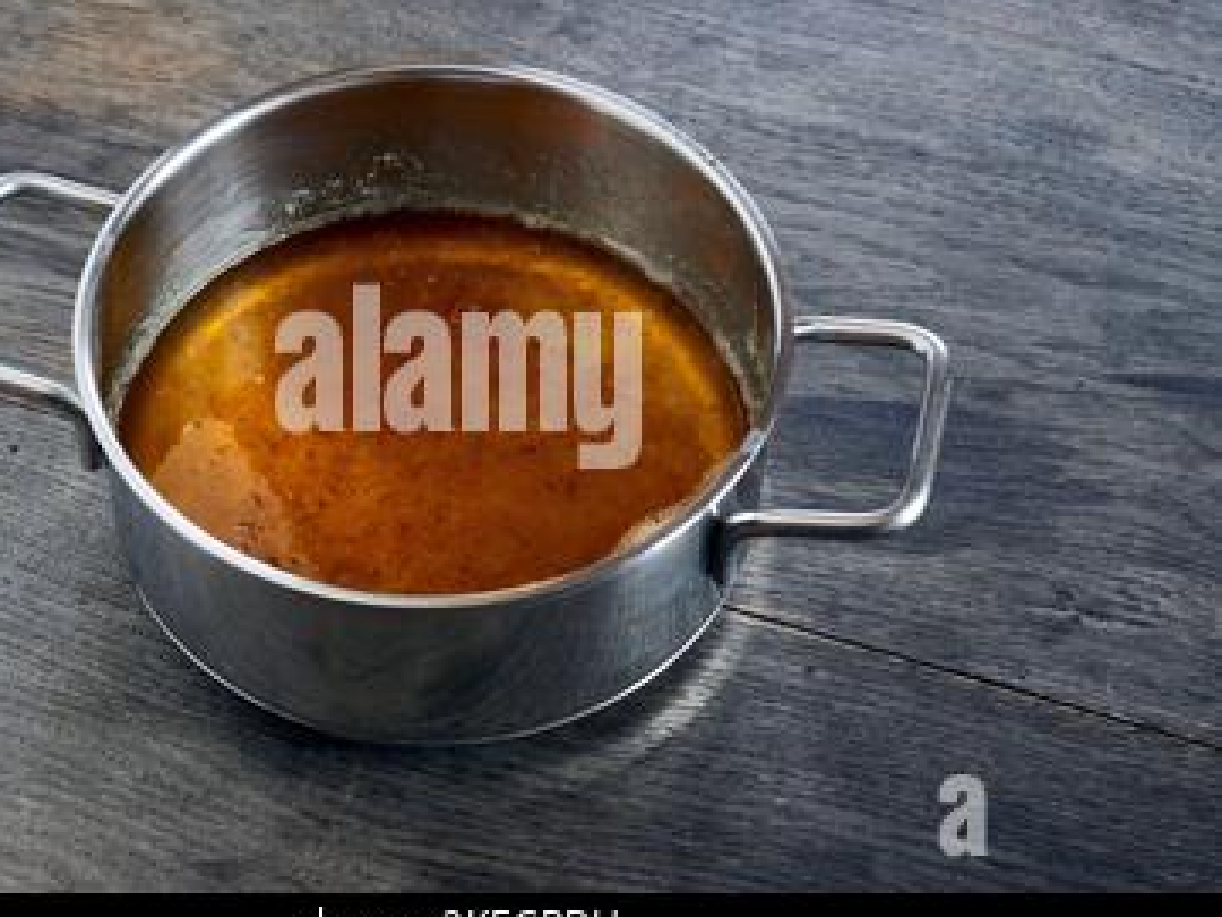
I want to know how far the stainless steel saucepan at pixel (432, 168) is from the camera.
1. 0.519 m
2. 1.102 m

2

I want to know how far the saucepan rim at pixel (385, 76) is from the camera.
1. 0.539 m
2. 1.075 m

2

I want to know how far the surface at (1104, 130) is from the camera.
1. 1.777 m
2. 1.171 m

2

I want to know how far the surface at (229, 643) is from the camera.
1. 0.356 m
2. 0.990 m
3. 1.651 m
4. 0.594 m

2

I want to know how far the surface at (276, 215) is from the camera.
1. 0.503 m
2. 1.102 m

2

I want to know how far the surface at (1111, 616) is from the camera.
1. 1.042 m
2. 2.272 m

1

